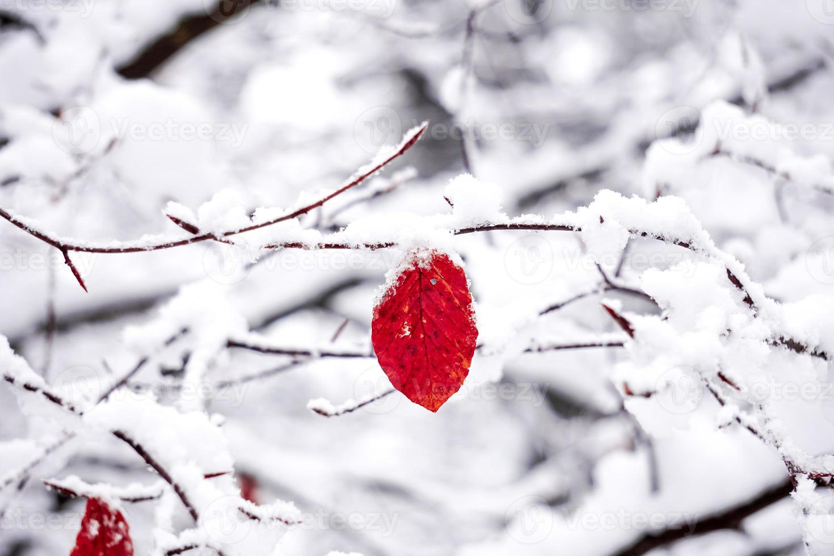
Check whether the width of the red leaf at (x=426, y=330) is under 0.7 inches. no
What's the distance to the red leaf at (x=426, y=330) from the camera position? ~21.7 centimetres
